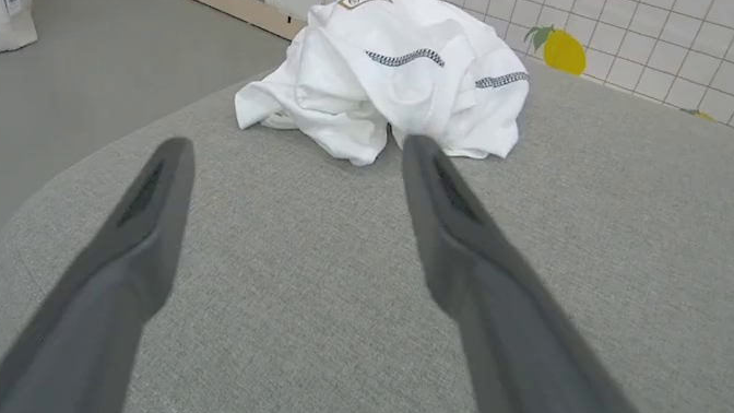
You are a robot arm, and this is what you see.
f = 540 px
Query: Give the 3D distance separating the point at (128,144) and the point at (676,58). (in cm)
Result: 93.5 centimetres
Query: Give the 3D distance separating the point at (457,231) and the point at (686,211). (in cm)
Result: 35.2 centimetres
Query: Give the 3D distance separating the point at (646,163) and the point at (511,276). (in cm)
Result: 39.4 centimetres
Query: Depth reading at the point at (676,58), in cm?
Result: 96.2 centimetres
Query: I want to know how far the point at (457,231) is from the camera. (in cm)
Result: 9.1 centimetres
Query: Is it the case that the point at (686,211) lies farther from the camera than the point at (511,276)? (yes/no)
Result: yes
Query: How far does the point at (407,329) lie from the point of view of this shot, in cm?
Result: 28.5 centimetres
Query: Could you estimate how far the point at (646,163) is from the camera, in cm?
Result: 42.8 centimetres
